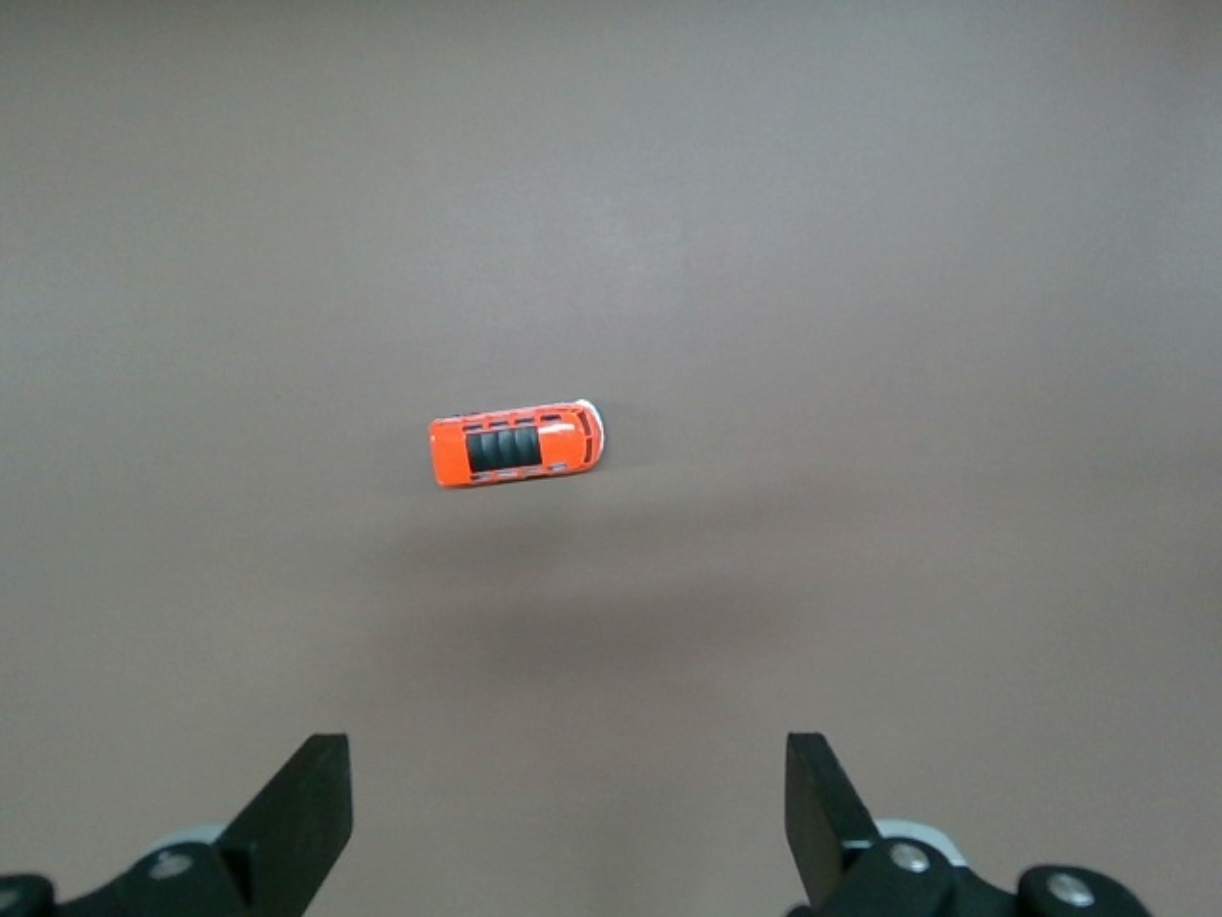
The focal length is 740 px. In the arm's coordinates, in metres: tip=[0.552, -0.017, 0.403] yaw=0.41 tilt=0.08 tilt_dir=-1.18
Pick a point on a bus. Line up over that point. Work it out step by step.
Bus: pixel (516, 444)
Where the gripper would land: (604, 457)
Error right in the image ≈ -0.058 m
Error up in the image ≈ 0.019 m
Image right, in the arm's axes = (cos(yaw), sin(yaw)) = (cos(0.41), sin(0.41)) = (0.917, 0.399)
Image up, in the arm's axes = (-sin(yaw), cos(yaw)) = (-0.399, 0.917)
Move = error right * image right + error up * image up = -0.058 * (0.917, 0.399) + 0.019 * (-0.399, 0.917) = (-0.061, -0.006) m
Target = tip + move = (0.552, -0.017) + (-0.061, -0.006) = (0.491, -0.023) m
Distance to move = sqrt((-0.061)^2 + (-0.006)^2) = 0.061 m
Already lined up (within 0.02 m)? 0.061 >= 0.02, so no
